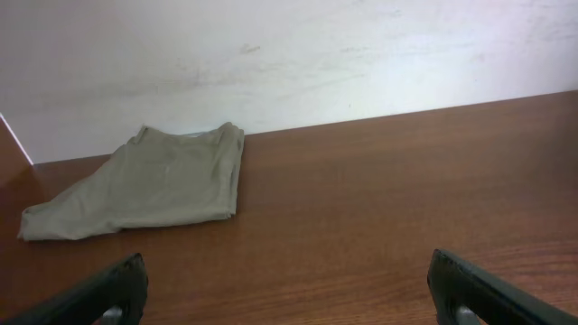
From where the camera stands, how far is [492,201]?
35.6 cm

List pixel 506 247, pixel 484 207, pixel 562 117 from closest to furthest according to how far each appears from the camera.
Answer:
1. pixel 506 247
2. pixel 484 207
3. pixel 562 117

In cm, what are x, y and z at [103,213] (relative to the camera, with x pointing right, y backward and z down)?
(-25.7, -40.0, 6.9)

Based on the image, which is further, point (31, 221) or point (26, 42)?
point (26, 42)

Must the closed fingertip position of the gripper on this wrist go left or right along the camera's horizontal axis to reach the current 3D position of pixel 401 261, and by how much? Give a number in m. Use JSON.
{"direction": "right", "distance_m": 0.115}

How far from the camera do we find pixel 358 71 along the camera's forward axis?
57.8 cm

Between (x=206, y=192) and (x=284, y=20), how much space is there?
33.5 centimetres

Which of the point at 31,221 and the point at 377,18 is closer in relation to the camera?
the point at 31,221

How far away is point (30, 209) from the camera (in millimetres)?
416

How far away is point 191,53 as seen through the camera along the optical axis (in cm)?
54.3

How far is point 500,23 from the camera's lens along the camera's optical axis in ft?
1.796

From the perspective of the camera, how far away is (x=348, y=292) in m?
0.275

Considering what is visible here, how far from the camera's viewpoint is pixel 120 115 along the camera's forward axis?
596 millimetres

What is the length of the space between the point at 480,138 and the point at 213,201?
0.446 m

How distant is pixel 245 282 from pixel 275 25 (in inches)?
17.09

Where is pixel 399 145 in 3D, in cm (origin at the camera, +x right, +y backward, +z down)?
(19.0, -50.6, -3.0)

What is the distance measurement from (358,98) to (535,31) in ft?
1.159

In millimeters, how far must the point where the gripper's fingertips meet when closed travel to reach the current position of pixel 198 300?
235

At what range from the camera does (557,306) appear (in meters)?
0.240

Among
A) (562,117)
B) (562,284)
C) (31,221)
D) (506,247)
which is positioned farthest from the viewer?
(562,117)

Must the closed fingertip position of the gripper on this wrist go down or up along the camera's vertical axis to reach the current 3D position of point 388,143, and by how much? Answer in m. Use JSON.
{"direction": "up", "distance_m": 0.068}

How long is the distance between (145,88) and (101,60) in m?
0.088

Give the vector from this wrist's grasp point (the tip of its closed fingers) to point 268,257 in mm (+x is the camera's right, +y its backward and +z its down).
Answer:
(-23, -229, 71)

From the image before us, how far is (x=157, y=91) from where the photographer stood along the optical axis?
0.576 m

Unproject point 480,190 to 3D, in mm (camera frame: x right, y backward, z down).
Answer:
(248, -377, 36)

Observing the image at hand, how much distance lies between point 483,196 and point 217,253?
33.7cm

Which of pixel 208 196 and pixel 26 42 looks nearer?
pixel 208 196
